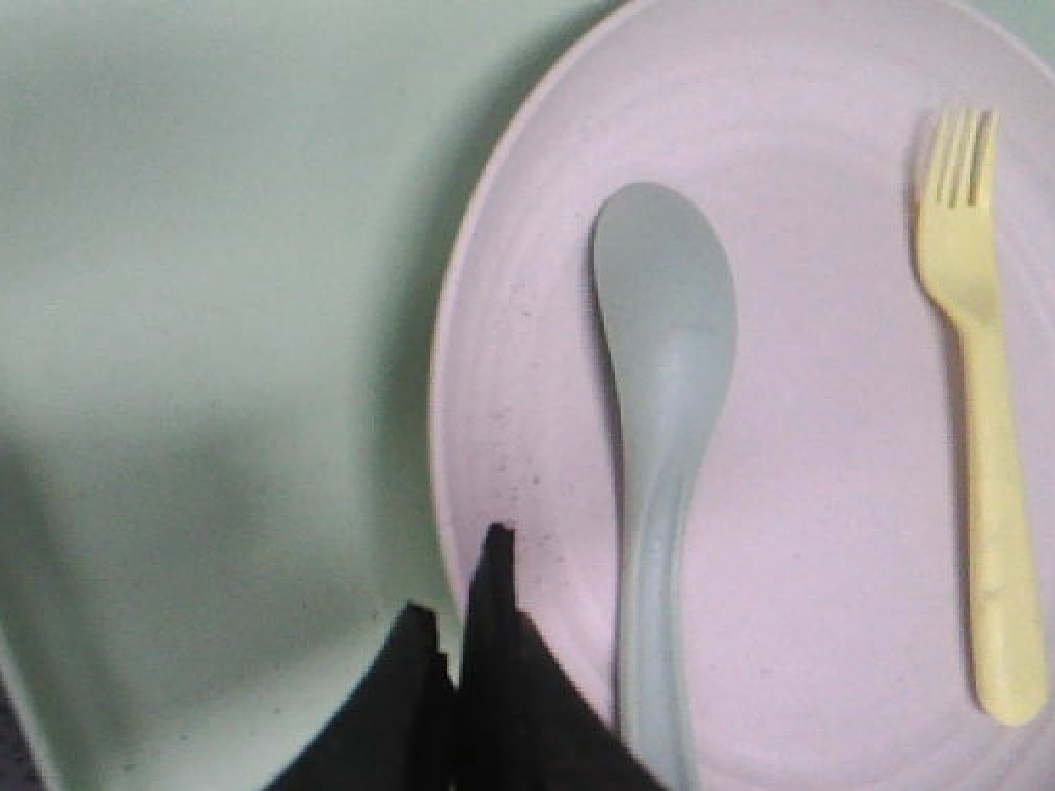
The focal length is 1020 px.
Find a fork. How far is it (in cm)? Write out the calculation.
Location: (983, 501)
Edge pixels: (949, 112), (1004, 726)
Size in the image = √((1004 - 949)² + (726 - 112)²) = 616 px
Actual size ≈ 16.4 cm
Depth = focal length · actual size / size in the image = 1020 · 16.4 / 616 = 27.2 cm
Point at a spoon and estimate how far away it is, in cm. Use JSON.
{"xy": [661, 416], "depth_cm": 23.3}
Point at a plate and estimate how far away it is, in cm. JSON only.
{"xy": [808, 314], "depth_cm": 26.5}
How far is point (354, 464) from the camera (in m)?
0.215
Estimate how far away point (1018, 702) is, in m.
0.269
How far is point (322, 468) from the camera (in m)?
0.213
